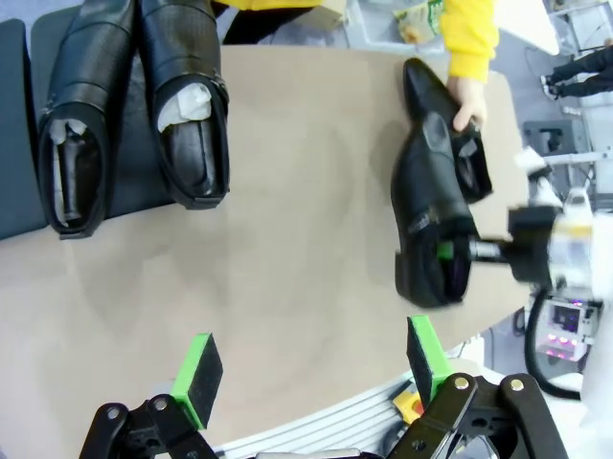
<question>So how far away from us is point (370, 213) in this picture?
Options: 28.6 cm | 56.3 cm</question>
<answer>56.3 cm</answer>
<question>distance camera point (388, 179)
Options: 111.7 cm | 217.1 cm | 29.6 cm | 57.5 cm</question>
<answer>57.5 cm</answer>
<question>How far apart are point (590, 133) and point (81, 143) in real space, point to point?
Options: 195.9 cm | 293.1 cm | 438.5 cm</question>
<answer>438.5 cm</answer>
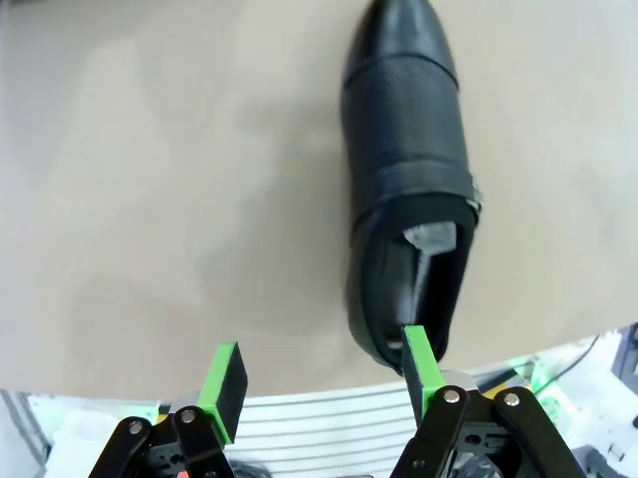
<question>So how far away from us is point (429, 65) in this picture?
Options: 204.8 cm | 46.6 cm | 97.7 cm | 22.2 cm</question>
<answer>22.2 cm</answer>
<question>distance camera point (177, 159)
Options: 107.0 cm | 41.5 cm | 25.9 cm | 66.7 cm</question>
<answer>25.9 cm</answer>
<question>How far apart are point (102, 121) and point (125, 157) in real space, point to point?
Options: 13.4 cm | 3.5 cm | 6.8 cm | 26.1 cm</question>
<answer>3.5 cm</answer>
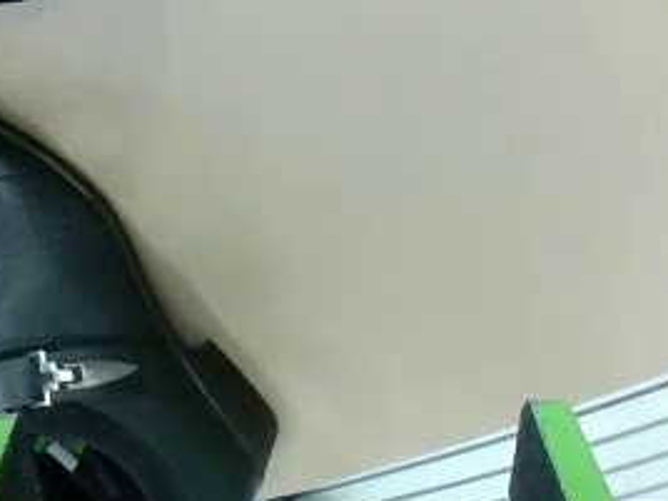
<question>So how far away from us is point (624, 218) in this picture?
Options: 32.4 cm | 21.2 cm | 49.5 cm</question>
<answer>32.4 cm</answer>
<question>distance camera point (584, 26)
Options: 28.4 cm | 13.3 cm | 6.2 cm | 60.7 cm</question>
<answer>28.4 cm</answer>
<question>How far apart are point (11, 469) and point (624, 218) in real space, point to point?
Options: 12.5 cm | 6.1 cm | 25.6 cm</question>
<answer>25.6 cm</answer>
